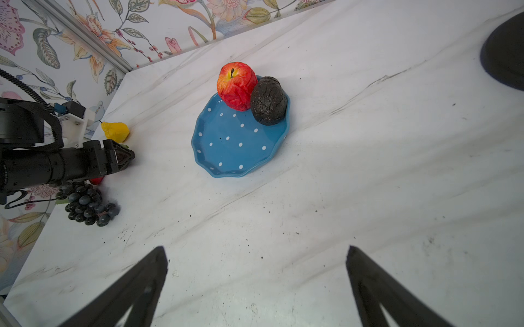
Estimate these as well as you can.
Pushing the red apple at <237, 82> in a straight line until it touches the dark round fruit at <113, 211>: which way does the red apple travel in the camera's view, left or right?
Left

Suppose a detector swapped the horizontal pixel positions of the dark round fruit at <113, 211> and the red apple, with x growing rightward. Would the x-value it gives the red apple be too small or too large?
Too small

